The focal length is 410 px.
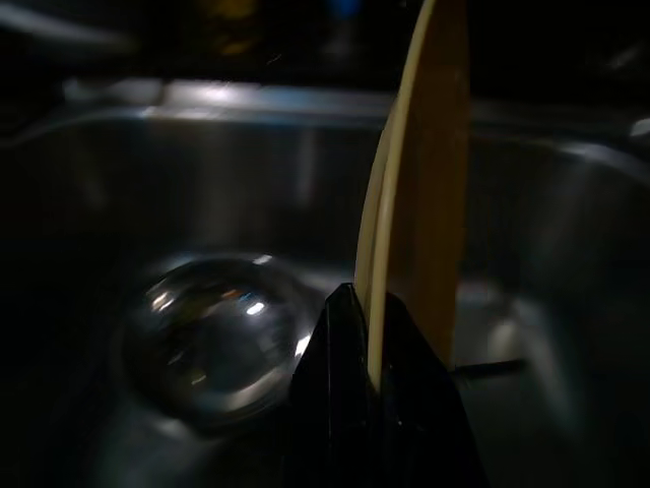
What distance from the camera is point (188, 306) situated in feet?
1.288

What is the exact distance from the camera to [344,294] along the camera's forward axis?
9.2 cm

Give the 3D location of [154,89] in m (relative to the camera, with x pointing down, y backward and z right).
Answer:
(-0.142, -0.385, -0.160)

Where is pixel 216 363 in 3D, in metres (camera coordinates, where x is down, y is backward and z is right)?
(0.111, -0.367, -0.096)

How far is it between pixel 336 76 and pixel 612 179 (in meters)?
0.244

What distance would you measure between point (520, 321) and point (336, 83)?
290mm

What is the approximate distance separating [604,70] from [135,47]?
42.2 centimetres

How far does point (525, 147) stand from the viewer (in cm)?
33.9

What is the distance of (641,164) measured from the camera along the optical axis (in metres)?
0.307

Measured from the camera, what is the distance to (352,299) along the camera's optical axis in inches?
3.52

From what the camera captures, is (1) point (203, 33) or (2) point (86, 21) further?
(1) point (203, 33)

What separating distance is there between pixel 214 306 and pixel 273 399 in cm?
10.6

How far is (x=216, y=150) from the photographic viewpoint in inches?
15.31

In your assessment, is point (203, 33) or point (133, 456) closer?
point (133, 456)

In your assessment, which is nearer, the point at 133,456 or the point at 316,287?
the point at 133,456

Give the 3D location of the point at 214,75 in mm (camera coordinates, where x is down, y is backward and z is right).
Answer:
(-155, -383, -103)

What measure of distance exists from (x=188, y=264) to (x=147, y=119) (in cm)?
14.5

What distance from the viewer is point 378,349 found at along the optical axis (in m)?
0.072

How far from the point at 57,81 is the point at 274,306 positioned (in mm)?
290

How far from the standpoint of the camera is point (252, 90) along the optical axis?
0.375 m

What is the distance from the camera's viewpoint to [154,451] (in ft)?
1.094
